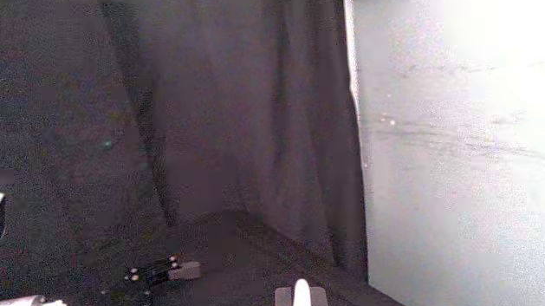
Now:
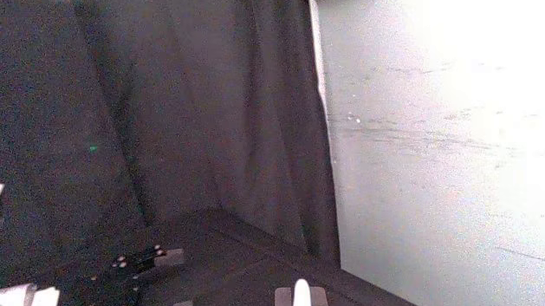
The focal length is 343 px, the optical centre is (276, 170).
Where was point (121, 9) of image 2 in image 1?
[148, 3]
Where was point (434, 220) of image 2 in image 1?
[474, 234]
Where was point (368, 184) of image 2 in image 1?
[401, 190]
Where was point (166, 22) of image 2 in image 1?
[193, 16]
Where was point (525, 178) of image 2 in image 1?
out of view
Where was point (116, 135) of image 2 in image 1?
[139, 132]
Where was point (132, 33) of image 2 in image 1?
[158, 28]
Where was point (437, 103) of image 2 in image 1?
[484, 105]
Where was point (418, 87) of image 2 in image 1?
[462, 86]
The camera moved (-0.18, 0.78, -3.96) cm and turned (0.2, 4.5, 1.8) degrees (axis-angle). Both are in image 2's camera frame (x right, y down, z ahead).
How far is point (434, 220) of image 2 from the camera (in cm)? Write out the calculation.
Match in image 1: (474, 234)
Lens distortion: small
Without the rotation = (474, 234) rotated by (-0.2, -4.5, -1.8) degrees = (442, 227)
Disparity in x = 442 - 434 = 8 px, too small to triangulate
Estimated depth ≈ 73.5 cm
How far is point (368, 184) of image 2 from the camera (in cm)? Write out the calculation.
Match in image 1: (401, 190)
Lens distortion: small
Without the rotation = (401, 190) rotated by (-0.2, -4.5, -1.8) degrees = (372, 187)
Disparity in x = 372 - 368 = 4 px, too small to triangulate
Estimated depth ≈ 85.0 cm
